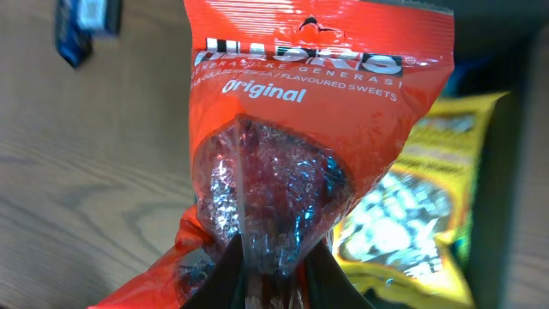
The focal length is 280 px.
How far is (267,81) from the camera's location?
0.360 ft

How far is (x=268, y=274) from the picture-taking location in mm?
70

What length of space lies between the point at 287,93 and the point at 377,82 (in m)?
0.035

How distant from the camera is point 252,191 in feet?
0.269

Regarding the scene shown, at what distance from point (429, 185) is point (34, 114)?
453 millimetres

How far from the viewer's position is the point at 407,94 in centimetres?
10.8

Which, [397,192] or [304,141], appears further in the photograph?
[397,192]

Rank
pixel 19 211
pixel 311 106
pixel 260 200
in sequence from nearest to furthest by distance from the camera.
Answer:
pixel 260 200 → pixel 311 106 → pixel 19 211

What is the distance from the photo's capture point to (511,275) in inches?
8.36

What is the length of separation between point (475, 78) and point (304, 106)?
0.152 m

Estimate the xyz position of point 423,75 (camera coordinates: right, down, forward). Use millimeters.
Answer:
(61, -31, 111)

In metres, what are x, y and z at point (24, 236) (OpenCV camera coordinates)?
(-0.322, 0.108, 0.358)

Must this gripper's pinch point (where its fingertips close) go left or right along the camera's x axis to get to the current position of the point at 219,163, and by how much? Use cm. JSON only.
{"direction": "left", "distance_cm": 1.8}

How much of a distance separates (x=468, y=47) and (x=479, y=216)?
109 mm

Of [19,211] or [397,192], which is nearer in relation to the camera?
[397,192]

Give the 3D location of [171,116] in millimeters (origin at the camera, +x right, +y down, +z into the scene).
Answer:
(-109, -40, 300)

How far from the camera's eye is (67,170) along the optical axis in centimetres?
34.0

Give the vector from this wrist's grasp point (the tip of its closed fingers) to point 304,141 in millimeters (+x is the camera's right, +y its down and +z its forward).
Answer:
(11, -39, 1)

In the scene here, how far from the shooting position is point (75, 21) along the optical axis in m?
0.311

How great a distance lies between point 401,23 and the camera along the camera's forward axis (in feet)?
0.355

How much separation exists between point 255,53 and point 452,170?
0.144 m

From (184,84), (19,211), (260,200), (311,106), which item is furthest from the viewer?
(19,211)

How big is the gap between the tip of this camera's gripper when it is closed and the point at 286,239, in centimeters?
2.6

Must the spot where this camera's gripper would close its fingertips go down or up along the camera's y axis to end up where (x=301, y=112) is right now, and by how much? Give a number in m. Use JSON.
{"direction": "up", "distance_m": 0.050}

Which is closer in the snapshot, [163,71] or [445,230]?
[445,230]

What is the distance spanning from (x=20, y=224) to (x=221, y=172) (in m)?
0.419

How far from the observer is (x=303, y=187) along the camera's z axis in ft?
0.275
